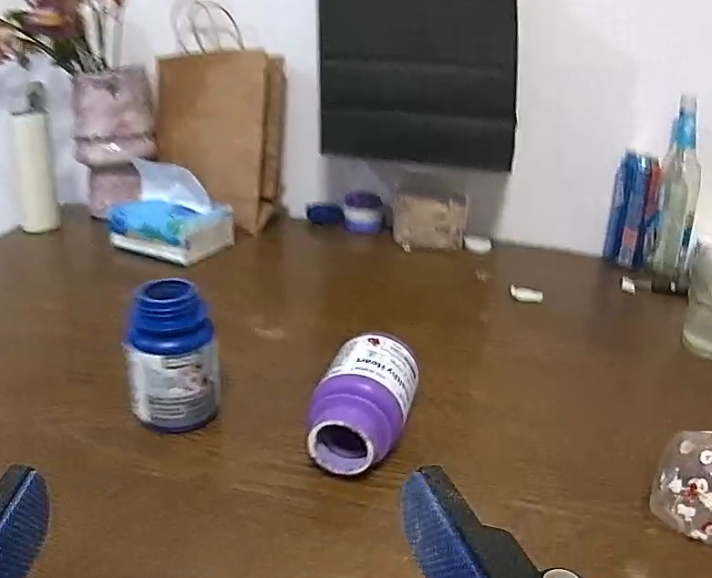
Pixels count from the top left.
From where the picture was taken, the spot at pixel (x=547, y=283) is about 68.7 centimetres away.
From where the picture was taken, the spot at pixel (x=366, y=434) is about 32.4 centimetres away.
From where the picture was taken, the spot at pixel (x=105, y=157) is about 76.0 centimetres away.
From where the picture was taken, the spot at pixel (x=594, y=370) is about 49.5 centimetres away.
